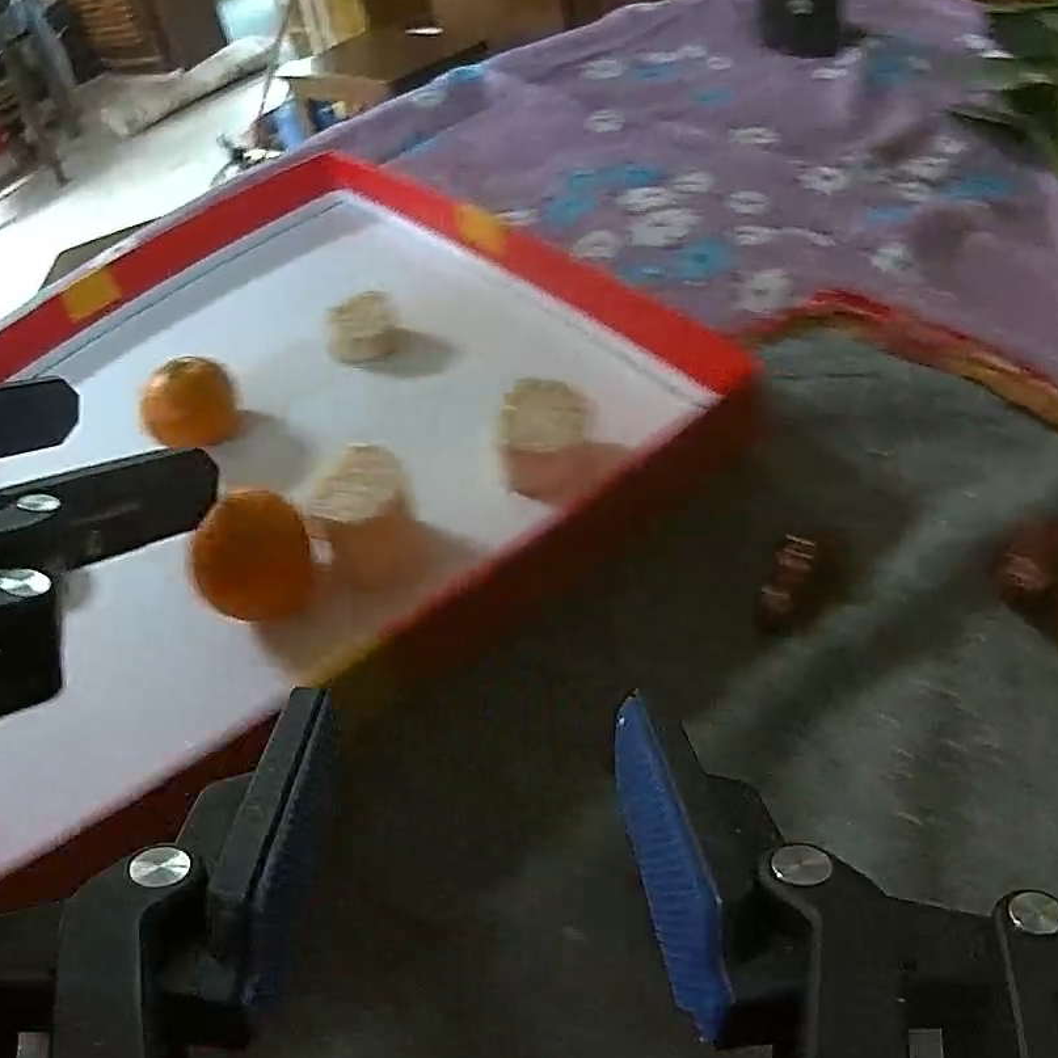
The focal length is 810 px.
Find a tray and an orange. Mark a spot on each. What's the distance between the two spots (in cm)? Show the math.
Tray: pixel (9, 810), depth ≈ 18.5 cm
Orange: pixel (249, 556), depth ≈ 18.9 cm
Difference across the image ≈ 10.2 cm
Depth difference = 18.9 - 18.5 = 0.4 cm
Total distance = sqrt(difference across the image^2 + depth difference^2) = sqrt(10.2^2 + 0.4^2) = 10.2 cm
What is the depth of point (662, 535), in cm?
21.0
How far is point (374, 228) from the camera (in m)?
0.345
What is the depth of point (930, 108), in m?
0.358
